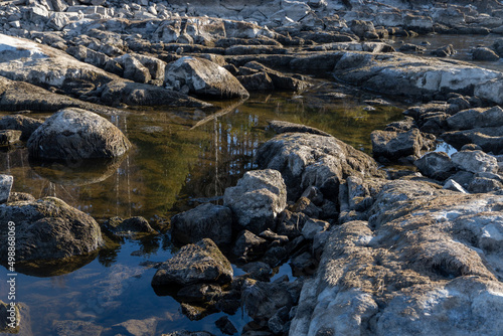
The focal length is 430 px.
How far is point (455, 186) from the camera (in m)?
5.254
